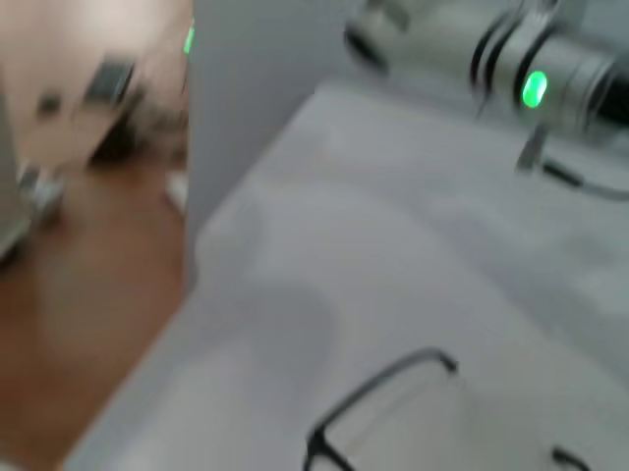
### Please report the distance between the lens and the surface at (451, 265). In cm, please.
49.3 cm

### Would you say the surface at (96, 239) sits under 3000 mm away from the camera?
yes

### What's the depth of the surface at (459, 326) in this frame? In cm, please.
44.2 cm

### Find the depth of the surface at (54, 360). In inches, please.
50.4 in

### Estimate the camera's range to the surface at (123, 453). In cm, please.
31.7 cm

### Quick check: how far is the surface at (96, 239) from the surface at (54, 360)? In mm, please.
392 mm

